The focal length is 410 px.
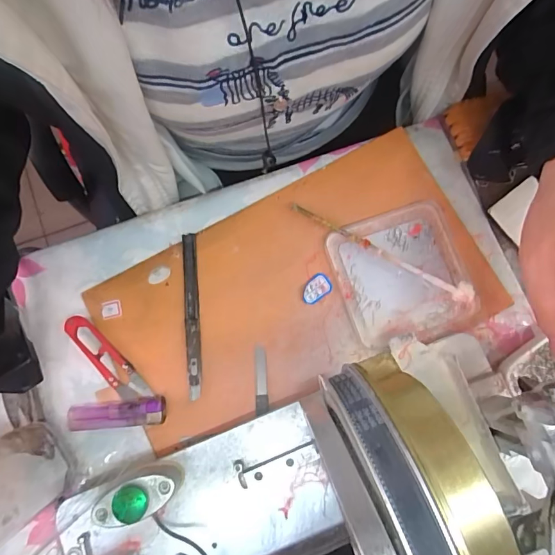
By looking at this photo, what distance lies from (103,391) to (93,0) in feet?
0.894

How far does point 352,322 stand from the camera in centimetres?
34.5

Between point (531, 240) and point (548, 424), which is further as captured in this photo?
point (531, 240)

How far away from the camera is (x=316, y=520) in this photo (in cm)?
30.3

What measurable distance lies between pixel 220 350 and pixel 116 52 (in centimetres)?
22.4

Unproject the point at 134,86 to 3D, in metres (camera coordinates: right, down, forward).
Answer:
(-0.083, -0.111, 0.238)

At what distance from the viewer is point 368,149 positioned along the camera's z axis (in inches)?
14.67

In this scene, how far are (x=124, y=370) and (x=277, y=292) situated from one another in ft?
0.464

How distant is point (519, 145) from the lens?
297 millimetres

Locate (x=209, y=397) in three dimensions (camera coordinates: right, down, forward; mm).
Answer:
(-55, 98, 332)

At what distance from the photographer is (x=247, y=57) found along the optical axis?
0.246m

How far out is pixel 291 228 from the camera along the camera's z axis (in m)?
0.357

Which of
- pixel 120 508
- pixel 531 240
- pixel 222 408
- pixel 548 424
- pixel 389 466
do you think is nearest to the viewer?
pixel 389 466

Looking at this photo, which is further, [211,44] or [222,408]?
[222,408]

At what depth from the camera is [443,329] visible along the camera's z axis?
0.342 metres

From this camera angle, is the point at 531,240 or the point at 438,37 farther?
the point at 438,37

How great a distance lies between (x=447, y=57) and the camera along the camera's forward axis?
0.318m

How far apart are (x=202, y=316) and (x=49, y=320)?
12.8 centimetres

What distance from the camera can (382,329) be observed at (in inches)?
13.51

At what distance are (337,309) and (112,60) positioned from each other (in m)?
0.239

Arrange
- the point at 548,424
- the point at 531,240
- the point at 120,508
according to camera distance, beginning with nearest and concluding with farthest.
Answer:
1. the point at 548,424
2. the point at 531,240
3. the point at 120,508

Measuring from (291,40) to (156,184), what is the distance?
0.537 ft

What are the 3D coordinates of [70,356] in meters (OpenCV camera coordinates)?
(-0.173, 0.066, 0.343)
